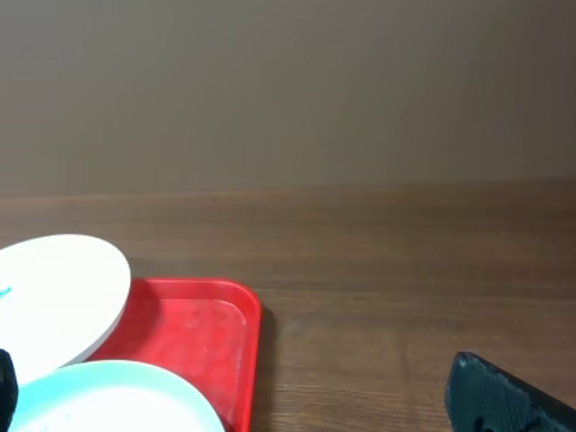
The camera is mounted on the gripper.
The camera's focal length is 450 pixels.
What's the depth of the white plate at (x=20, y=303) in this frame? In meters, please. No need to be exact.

0.39

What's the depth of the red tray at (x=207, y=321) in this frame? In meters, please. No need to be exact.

0.38

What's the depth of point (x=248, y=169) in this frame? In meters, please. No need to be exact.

0.62

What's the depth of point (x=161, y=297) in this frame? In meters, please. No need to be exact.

0.41

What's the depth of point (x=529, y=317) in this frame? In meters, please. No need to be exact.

0.38

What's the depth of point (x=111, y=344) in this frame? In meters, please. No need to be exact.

0.36

